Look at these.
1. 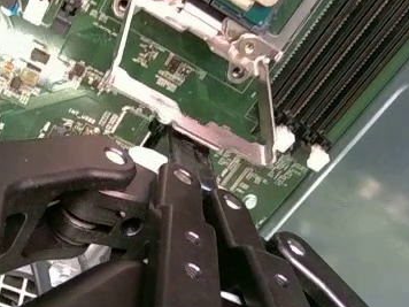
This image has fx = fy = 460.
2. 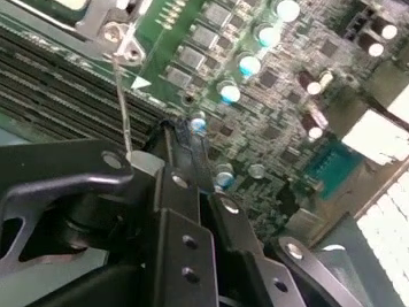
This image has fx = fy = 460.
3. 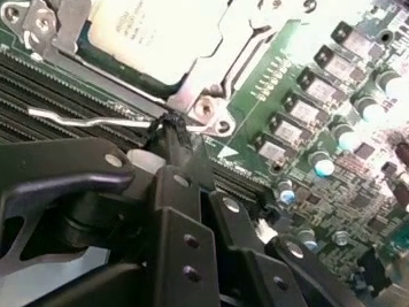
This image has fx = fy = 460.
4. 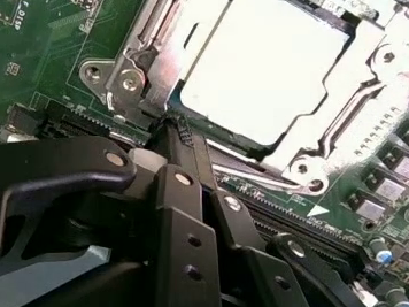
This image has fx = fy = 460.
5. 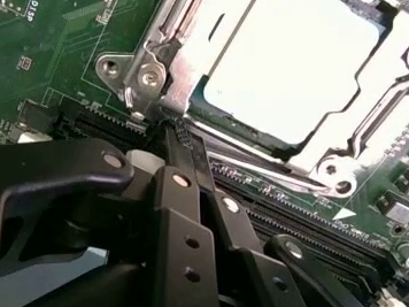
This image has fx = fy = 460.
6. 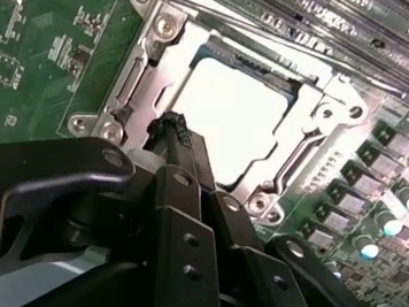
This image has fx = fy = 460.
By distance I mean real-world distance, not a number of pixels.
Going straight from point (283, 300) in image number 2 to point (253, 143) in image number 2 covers 14.4 cm.
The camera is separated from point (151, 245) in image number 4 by 9.3 cm.
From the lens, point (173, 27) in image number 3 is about 16.7 cm away.
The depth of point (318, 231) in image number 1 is 21.8 cm.
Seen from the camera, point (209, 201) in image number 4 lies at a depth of 12.6 cm.
